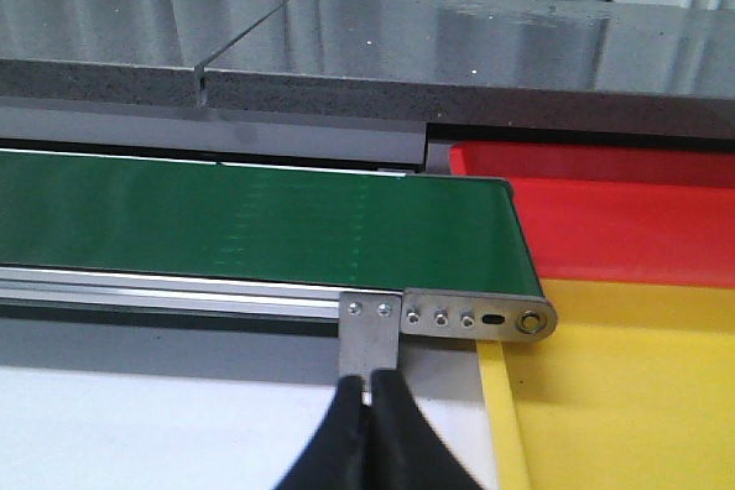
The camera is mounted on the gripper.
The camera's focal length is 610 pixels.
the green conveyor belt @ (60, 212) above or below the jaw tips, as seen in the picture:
above
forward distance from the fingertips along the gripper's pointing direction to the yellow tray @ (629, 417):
18.9 centimetres
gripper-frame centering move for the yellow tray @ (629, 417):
right by 14.1 centimetres, then down by 13.2 centimetres
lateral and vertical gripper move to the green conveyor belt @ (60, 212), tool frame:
left by 19.5 centimetres, then down by 3.9 centimetres
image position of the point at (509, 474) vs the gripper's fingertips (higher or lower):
lower
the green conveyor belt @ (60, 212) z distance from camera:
38.4 centimetres
